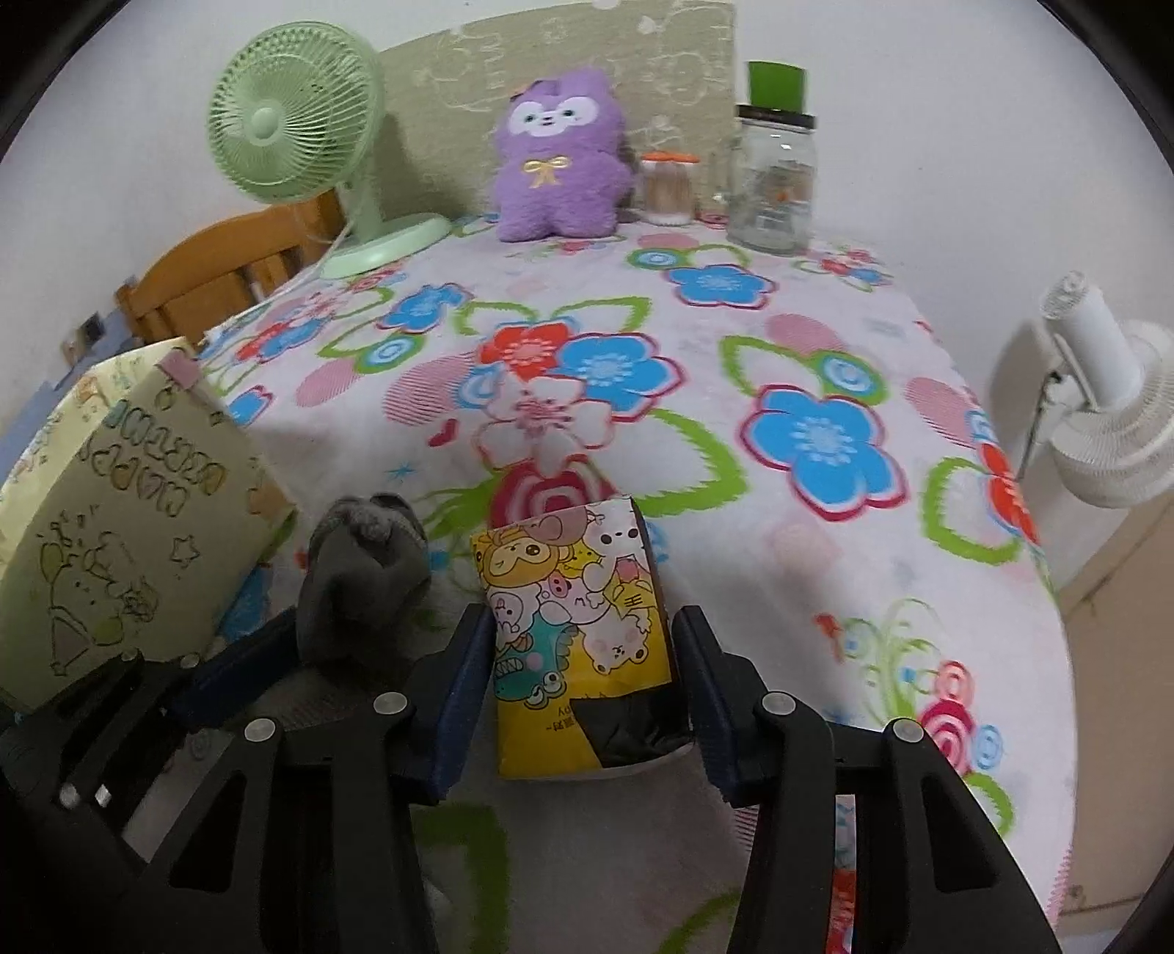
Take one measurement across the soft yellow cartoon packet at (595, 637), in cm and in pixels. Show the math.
True span ≈ 4.4 cm
Edge pixels: (495, 655), (665, 625)
Span in pixels = √((665 - 495)² + (655 - 625)²) = 173 px
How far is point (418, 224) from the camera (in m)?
0.442
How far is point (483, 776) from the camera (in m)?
0.110
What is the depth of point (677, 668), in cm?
10.5
